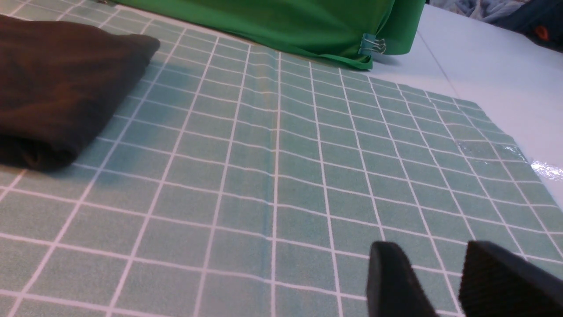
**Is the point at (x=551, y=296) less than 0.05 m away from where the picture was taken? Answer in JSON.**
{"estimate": false}

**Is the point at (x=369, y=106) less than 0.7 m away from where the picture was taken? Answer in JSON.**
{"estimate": true}

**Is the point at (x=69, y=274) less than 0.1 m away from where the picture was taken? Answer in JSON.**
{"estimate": false}

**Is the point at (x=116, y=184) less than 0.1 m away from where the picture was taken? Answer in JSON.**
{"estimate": false}

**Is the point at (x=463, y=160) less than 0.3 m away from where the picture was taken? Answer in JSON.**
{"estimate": false}

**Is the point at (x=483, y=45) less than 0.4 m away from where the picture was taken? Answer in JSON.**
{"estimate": false}

